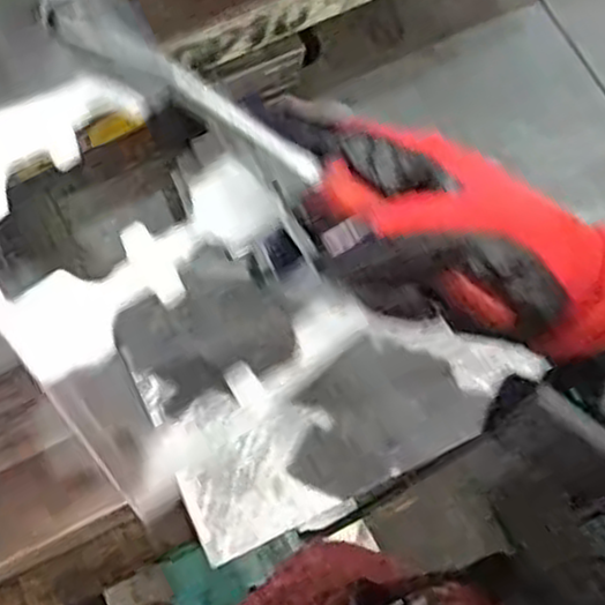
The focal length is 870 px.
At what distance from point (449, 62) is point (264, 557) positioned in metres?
0.826

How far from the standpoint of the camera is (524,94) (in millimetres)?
658

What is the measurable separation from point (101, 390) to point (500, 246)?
12.64 inches

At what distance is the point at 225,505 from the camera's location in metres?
0.567

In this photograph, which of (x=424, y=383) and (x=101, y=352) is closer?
(x=101, y=352)

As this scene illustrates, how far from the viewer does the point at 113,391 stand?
1.873ft

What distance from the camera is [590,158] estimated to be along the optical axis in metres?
0.660

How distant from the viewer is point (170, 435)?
57.5 cm

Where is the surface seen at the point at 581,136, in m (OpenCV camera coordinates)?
(0.202, -0.124, 0.663)

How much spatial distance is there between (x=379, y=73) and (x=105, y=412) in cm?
30.9

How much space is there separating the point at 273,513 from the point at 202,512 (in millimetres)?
44

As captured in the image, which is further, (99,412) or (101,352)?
(99,412)

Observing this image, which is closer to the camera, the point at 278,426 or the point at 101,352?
the point at 101,352

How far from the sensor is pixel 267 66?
582mm

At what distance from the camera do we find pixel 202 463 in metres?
0.571

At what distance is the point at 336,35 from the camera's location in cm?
66.8

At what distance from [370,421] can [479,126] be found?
0.756ft

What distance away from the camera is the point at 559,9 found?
691 mm

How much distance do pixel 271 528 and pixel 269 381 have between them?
89mm

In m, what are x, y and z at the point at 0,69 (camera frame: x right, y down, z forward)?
(-0.120, -0.092, 0.327)

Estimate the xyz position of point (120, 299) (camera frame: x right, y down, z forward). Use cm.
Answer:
(-7.1, -0.1, 33.8)
